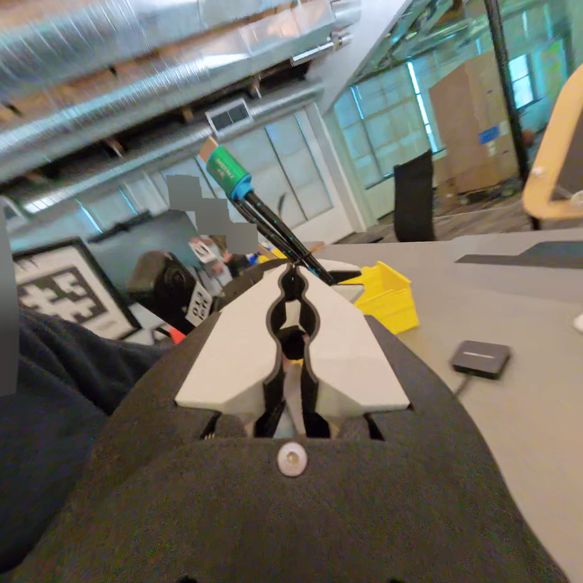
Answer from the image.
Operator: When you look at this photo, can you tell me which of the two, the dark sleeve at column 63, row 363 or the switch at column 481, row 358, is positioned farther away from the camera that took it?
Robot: The switch.
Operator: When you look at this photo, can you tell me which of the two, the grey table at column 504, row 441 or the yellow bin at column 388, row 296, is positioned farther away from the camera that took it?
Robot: The yellow bin.
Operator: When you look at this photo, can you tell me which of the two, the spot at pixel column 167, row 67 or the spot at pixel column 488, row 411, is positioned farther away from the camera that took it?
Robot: The spot at pixel column 167, row 67.
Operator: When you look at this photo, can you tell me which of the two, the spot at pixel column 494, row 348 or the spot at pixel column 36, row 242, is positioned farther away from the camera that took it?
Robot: The spot at pixel column 36, row 242.
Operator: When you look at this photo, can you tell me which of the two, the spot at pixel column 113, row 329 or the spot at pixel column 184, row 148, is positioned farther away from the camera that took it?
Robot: The spot at pixel column 184, row 148.
